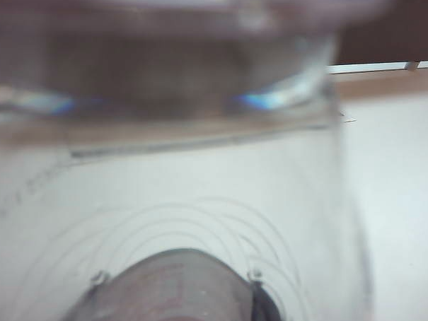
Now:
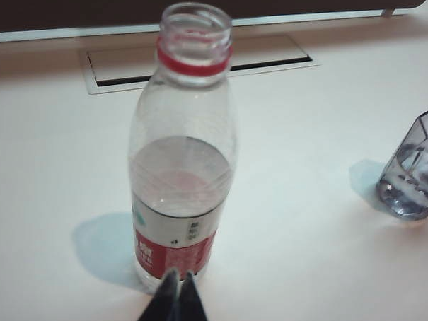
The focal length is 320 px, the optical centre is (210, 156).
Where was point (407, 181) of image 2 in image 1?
out of view
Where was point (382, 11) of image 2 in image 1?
[405, 64]
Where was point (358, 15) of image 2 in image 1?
[380, 67]
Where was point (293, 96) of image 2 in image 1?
[331, 159]
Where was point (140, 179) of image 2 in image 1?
moved
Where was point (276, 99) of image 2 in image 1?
[310, 163]
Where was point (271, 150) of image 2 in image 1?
[317, 240]
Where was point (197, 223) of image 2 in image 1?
out of view
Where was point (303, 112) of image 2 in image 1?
[348, 180]
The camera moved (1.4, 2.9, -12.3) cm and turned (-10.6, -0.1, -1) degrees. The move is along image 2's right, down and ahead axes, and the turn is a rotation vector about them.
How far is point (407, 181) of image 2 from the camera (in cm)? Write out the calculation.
Match in image 1: out of view, so can't triangulate
Depth ≈ 34.2 cm
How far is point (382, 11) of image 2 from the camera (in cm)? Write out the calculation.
Match in image 1: (405, 64)
Lens distortion: small
Corrected for the turn = (405, 64) rotated by (10.6, 0.1, 1) degrees = (423, -1)
Parallax in x = 423 - 382 = 41 px
Pixels from centre = 423 - 210 = 213 px
Depth = (focal length · move right - pixels from centre · move ahead) / parallax = (320 · 1.4 - 213 · (-12.3)) / 41 = (448 - (-2619.9)) / 41 = 3067.9 / 41 = 74.8 cm
